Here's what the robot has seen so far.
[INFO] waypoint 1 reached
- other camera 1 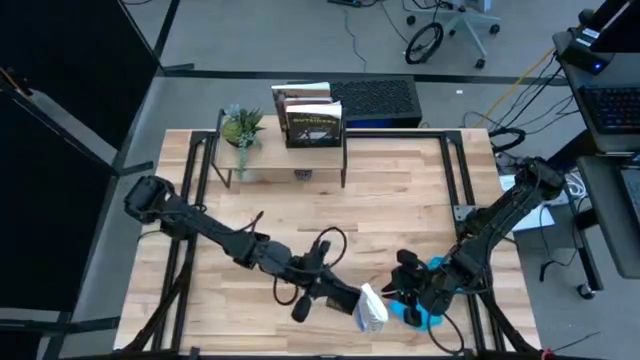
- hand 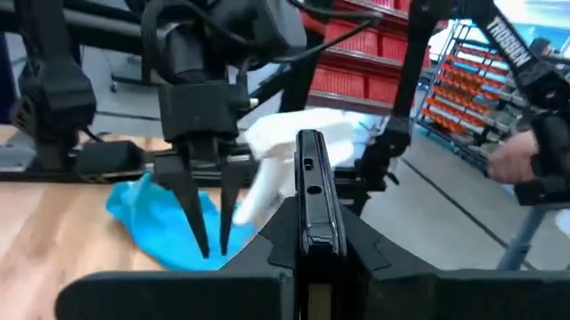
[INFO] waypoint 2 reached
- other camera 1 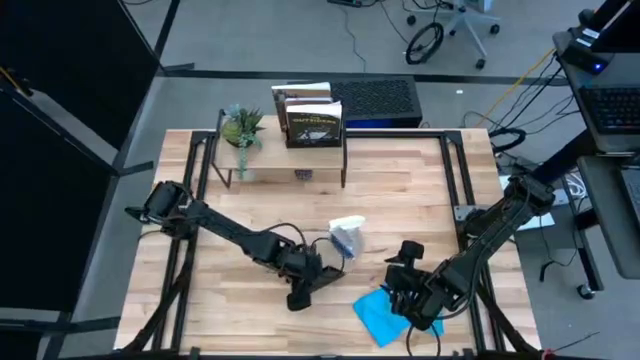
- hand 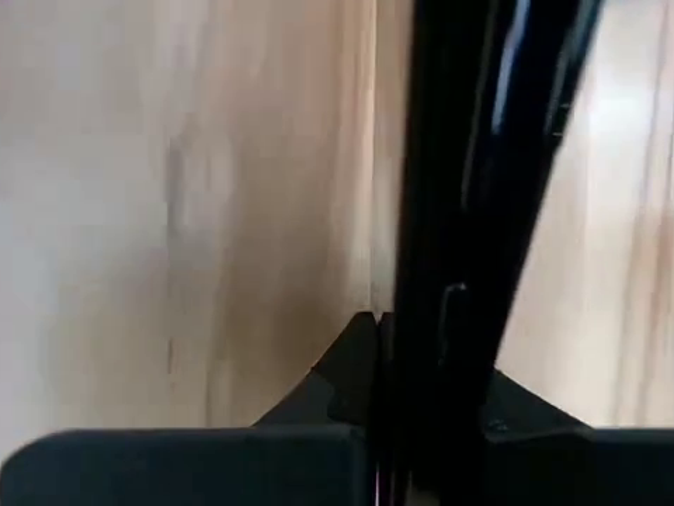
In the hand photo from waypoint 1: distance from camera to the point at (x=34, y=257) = 34 cm.
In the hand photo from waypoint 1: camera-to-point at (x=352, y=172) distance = 68 cm.
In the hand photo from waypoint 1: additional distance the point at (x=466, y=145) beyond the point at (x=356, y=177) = 263 cm.
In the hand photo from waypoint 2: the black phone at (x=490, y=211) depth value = 5 cm.
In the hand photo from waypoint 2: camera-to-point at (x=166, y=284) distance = 12 cm.
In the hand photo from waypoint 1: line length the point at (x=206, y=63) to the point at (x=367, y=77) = 241 cm.
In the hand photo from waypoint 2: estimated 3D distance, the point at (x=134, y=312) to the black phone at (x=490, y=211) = 10 cm.
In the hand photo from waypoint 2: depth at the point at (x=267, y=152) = 13 cm.
